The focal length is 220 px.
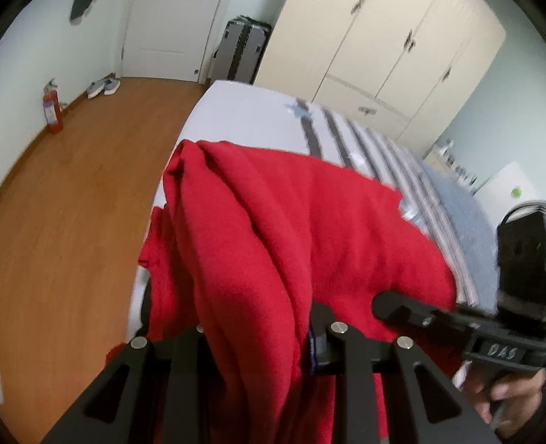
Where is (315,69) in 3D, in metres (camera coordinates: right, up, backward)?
(0.260, 0.932, -1.096)

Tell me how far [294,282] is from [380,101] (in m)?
1.632

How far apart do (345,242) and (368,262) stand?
22 millimetres

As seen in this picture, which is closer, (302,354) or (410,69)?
(302,354)

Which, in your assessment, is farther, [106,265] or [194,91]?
[194,91]

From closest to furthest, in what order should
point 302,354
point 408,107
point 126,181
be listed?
1. point 302,354
2. point 126,181
3. point 408,107

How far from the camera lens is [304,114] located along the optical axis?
2.154 feet

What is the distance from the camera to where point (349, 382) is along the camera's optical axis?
4.7 centimetres

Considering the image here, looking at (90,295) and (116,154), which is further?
(116,154)

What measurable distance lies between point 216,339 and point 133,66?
2226mm

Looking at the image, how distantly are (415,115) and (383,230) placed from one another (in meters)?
1.752

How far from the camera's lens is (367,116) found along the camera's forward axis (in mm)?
1356

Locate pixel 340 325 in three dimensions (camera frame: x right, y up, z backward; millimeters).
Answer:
(25, -38, -72)

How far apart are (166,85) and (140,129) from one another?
706 mm

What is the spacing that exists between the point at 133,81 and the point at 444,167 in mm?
2693

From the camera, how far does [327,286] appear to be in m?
0.128

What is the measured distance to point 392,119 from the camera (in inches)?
53.42

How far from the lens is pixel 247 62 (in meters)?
1.136

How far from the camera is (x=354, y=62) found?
1.036 m

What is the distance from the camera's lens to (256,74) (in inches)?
44.12

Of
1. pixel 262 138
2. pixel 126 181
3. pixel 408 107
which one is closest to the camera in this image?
pixel 262 138

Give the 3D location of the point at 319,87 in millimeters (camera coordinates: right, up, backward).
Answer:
(294, 857, -1199)

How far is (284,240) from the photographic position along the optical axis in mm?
86
